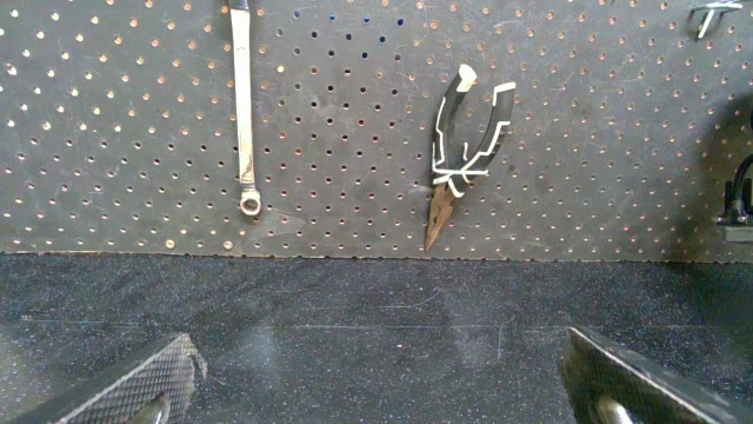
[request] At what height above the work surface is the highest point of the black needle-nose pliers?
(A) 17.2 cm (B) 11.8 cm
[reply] A
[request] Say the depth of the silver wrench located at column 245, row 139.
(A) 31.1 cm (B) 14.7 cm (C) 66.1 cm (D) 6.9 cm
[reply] A
